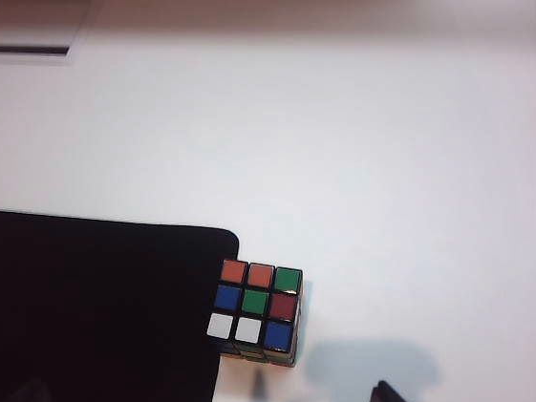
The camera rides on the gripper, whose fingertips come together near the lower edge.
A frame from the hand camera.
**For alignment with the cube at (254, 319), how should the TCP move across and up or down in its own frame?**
Right 0.007 m, down 0.118 m.

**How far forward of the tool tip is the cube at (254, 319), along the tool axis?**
About 0.148 m.

